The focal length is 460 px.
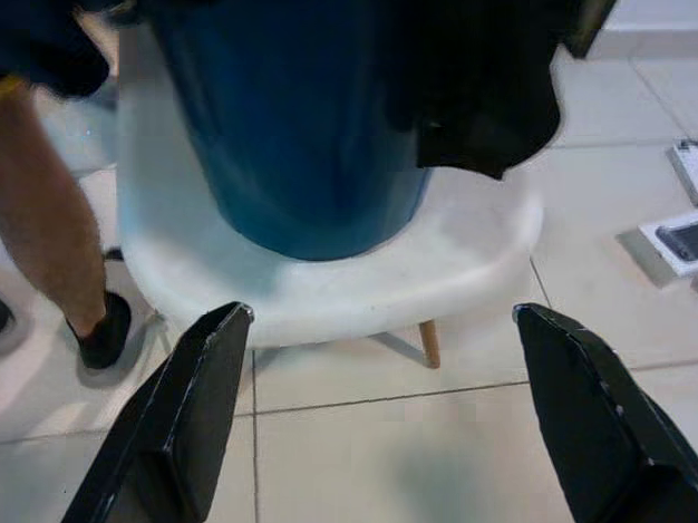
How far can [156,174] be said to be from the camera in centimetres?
47.8

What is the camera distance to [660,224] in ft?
3.133

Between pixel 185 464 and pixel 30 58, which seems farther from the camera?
pixel 30 58

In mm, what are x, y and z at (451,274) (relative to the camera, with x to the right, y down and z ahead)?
(107, 14, 479)

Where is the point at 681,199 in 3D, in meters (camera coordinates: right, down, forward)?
(0.796, -0.149, 1.075)

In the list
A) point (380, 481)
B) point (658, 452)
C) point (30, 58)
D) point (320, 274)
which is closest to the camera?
point (658, 452)

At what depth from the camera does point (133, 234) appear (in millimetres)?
454

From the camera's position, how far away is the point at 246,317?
0.114 meters

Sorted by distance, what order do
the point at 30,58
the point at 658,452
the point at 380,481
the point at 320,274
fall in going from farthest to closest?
1. the point at 380,481
2. the point at 320,274
3. the point at 30,58
4. the point at 658,452

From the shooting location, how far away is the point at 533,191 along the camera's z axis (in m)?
0.516

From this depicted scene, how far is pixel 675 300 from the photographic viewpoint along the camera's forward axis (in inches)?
36.21

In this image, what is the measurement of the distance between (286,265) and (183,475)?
1.297 ft

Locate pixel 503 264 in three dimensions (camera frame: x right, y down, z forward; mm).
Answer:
(164, 3, 482)

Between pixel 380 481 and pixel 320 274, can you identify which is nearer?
pixel 320 274

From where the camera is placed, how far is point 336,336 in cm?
45.3

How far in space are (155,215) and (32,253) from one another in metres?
0.190

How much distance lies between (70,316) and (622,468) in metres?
0.751

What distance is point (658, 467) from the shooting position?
6.6cm

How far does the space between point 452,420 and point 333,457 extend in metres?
0.212

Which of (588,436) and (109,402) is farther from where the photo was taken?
(109,402)

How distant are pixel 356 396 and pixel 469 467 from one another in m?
0.221

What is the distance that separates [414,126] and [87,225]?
1.468 ft

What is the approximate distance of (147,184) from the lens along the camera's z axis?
0.473m
